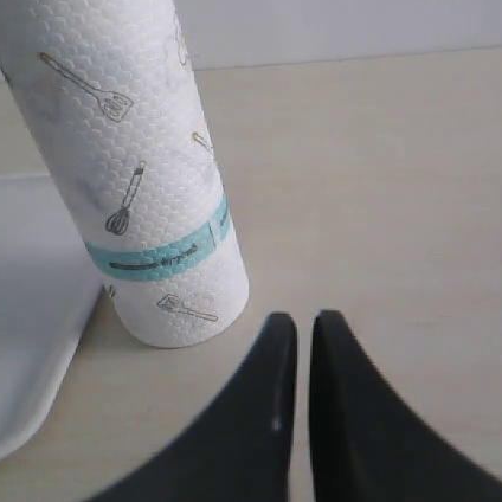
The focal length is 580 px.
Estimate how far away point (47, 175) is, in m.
0.507
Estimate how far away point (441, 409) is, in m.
0.296
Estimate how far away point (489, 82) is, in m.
0.586
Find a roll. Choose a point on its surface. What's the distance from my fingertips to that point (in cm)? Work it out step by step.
Where the fingertips would meet: pixel (305, 353), depth: about 12.0 cm
Roll: pixel (77, 15), depth: about 22.6 cm
Forward = object depth - fingertip depth = 22.6 - 12.0 = 10.6 cm
Right of the fingertips: about -8.8 cm
Down from the fingertips: about -10.2 cm
Straight-line distance = sqrt(forward^2 + right^2 + down^2) = sqrt(10.6^2 + (-8.8)^2 + (-10.2)^2) = 17.1 cm
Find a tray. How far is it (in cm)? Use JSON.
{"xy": [17, 281], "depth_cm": 40.6}
